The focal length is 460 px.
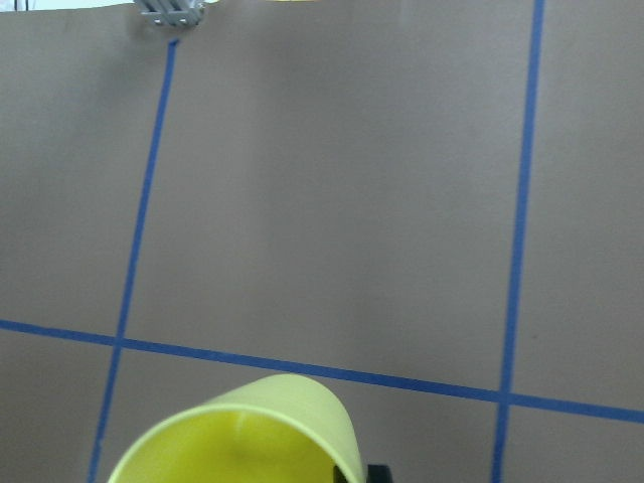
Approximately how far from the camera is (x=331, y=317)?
0.461 m

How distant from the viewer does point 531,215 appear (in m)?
0.445

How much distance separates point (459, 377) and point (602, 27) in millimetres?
376

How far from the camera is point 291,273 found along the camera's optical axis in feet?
1.564

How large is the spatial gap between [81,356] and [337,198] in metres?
0.326

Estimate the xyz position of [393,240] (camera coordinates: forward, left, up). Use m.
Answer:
(0.463, -0.072, -0.001)

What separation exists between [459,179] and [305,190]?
157 mm

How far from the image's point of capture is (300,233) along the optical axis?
18.99 inches

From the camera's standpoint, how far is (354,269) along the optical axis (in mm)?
466

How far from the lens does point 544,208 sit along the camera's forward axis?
0.443m

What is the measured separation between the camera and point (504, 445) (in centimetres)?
41.4

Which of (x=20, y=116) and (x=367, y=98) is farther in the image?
(x=20, y=116)

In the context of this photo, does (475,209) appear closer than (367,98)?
Yes

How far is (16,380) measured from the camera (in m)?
0.511

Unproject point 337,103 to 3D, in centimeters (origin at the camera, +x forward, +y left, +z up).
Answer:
(50.0, -1.7, 14.7)

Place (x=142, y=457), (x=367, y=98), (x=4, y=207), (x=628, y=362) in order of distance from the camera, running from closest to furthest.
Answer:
(x=142, y=457) → (x=628, y=362) → (x=367, y=98) → (x=4, y=207)

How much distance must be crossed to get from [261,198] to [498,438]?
1.067ft

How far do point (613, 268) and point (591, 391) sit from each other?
0.113 metres

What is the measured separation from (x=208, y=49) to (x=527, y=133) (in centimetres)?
36.4

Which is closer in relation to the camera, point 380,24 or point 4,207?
point 380,24

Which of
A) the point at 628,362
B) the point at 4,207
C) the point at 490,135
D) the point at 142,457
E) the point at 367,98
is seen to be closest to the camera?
the point at 142,457

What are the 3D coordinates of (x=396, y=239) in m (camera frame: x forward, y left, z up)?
(0.463, -0.075, 0.000)

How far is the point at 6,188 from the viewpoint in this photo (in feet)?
1.830
